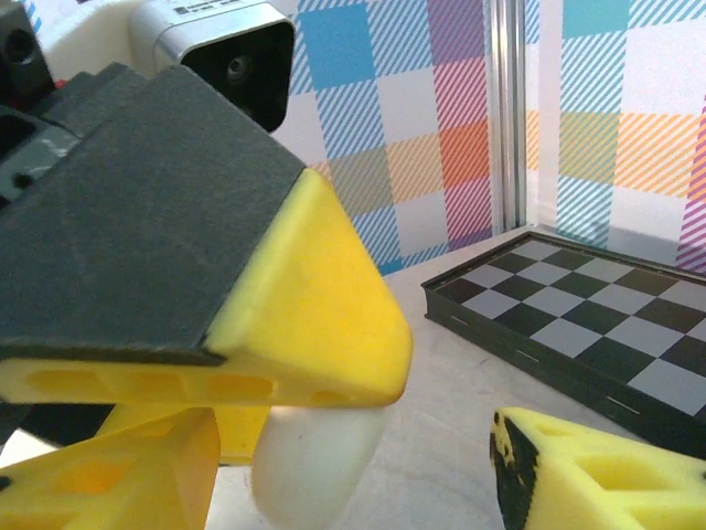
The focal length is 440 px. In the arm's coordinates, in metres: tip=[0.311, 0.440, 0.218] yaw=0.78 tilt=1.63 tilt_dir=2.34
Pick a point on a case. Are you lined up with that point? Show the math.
Case: at (314, 464)
Going straight down, the gripper lands at: (354, 430)
Error right in the image ≈ -0.007 m
Error up in the image ≈ -0.013 m
Image right, in the arm's axes = (cos(yaw), sin(yaw)) = (cos(0.78), sin(0.78)) = (0.711, 0.703)
Image up, in the arm's axes = (-sin(yaw), cos(yaw)) = (-0.703, 0.711)
Move = error right × image right + error up × image up = -0.007 × (0.711, 0.703) + (-0.013) × (-0.703, 0.711) = (0.004, -0.014) m
New position = tip + move = (0.311, 0.440) + (0.004, -0.014) = (0.315, 0.426) m
Length of the move = √(0.004² + (-0.014)²) = 0.015 m
Lined up (within 0.02 m)? 0.015 < 0.02, so yes
